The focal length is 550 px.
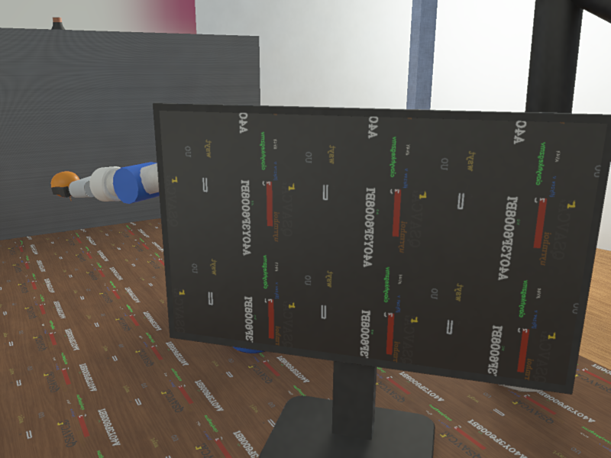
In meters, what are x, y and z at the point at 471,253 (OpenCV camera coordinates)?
(0.190, 0.028, 0.633)

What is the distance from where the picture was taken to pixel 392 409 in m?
0.816

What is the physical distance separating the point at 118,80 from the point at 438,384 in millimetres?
1306

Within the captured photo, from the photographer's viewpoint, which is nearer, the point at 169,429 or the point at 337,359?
the point at 337,359

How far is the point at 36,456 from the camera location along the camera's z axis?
0.731 metres

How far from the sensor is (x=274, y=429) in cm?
77.0

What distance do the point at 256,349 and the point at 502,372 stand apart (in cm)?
31.4

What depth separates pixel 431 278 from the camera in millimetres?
653

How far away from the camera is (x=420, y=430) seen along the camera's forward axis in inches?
30.27

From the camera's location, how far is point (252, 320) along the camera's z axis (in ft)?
2.407

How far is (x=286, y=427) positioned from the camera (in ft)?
2.539

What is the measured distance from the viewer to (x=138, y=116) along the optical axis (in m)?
1.729

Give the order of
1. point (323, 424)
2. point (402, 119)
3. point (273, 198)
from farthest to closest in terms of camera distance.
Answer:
1. point (323, 424)
2. point (273, 198)
3. point (402, 119)

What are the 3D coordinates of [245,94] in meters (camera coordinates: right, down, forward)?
(-0.206, -0.463, 1.897)

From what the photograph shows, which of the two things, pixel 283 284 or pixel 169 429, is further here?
pixel 169 429

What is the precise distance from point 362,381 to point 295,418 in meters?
0.132

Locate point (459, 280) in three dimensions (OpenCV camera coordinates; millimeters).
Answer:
(180, 60, 645)

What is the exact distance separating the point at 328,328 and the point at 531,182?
0.301m

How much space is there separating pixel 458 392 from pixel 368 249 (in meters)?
0.358

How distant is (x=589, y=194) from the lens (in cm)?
58.3

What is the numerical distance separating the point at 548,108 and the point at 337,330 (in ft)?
1.422

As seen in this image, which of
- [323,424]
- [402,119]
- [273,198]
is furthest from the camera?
[323,424]
